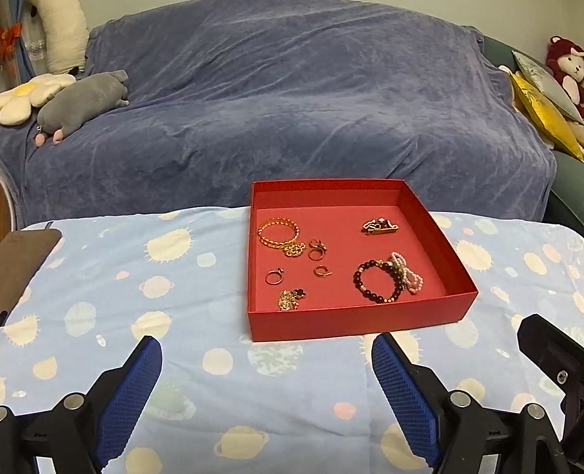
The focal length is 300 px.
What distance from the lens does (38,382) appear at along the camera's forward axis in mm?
205

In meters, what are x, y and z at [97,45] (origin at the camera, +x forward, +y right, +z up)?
(1.065, -0.966, 1.030)

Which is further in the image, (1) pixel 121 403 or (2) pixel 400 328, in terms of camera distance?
(2) pixel 400 328

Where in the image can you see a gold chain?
(294,249)

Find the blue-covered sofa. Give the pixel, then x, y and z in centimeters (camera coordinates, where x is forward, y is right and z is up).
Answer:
(291, 95), at (101.8, 0.4, 52.5)

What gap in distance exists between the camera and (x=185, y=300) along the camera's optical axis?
31.7 centimetres

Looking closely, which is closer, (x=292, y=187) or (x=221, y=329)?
(x=221, y=329)

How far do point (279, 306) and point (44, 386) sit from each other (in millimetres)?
284

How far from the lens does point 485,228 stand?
1.484 ft

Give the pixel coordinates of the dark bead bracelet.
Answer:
[377,280]

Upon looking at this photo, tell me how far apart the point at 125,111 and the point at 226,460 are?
1195mm

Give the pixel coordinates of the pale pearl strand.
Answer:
(406,270)

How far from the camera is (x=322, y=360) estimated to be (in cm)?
26.7

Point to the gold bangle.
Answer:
(278, 230)

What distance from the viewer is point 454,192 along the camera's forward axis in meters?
0.873

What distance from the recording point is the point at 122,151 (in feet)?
2.600

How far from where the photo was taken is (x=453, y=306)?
276 millimetres

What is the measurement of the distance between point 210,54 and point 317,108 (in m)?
0.559

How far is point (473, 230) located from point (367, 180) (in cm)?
20.7

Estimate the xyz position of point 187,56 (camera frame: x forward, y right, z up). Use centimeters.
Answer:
(107.6, -43.4, 80.0)

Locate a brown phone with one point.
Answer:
(8, 275)

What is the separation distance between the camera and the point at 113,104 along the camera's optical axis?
3.279ft
